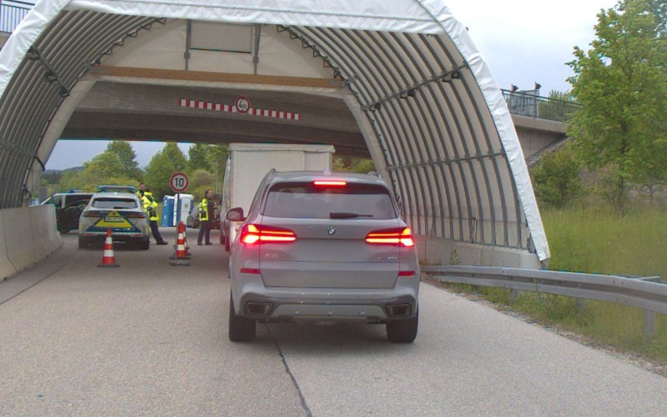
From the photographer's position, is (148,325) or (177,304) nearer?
(148,325)

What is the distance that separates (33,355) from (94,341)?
111 centimetres

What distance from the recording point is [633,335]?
34.4 ft

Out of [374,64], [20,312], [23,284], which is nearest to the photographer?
[20,312]

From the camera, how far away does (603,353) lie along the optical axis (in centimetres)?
944

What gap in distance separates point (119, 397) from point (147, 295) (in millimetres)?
7294

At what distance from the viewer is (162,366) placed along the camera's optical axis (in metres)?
8.51

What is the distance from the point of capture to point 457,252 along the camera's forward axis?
21.4m

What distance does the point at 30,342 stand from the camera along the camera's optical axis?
32.3ft

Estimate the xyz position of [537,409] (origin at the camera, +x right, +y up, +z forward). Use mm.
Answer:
(1521, -1429, 7060)

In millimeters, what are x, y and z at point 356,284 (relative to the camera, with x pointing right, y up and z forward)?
(229, -703, 9181)

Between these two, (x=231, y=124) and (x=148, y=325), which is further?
(x=231, y=124)

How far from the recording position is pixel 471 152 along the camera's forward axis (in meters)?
20.4

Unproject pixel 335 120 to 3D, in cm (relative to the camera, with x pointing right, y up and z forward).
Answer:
(8, 383, 4315)

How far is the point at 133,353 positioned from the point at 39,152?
17610 millimetres

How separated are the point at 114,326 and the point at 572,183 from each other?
90.4 feet

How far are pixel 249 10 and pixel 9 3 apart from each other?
60.7ft

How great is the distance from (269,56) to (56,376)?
19.5 metres

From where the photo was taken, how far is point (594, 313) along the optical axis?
40.4ft

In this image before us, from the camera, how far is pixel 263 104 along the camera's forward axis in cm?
4044

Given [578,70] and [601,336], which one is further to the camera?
[578,70]

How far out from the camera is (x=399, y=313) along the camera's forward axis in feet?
31.2

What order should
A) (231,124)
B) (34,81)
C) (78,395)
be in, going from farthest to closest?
(231,124), (34,81), (78,395)
